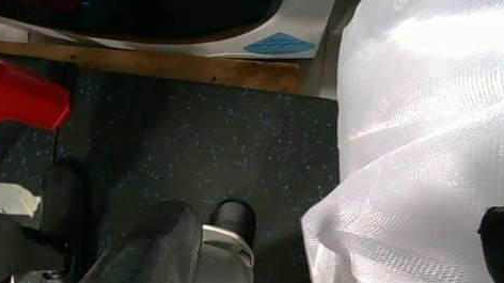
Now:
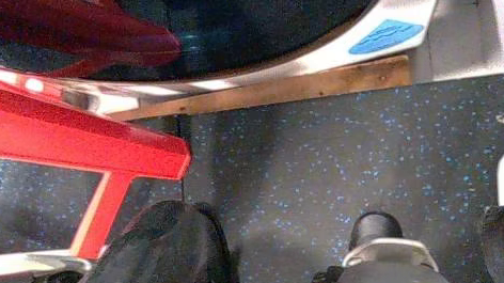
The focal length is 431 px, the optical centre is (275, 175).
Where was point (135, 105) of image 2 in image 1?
[23, 38]
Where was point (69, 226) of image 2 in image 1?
out of view
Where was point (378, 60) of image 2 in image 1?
[272, 62]
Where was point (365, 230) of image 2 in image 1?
[223, 214]
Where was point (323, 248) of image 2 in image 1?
hidden
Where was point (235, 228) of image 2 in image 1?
[103, 188]
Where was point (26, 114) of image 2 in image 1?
out of view
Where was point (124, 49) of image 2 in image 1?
out of view
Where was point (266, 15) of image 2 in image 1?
out of view
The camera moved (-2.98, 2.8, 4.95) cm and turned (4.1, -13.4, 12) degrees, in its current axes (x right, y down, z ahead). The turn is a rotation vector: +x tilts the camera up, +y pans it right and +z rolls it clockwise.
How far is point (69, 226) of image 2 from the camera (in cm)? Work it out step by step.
In image 1: out of view, so can't triangulate
Depth ≈ 69.8 cm
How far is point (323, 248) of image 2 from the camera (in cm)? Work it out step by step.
In image 1: hidden, so can't triangulate
Depth ≈ 59.8 cm
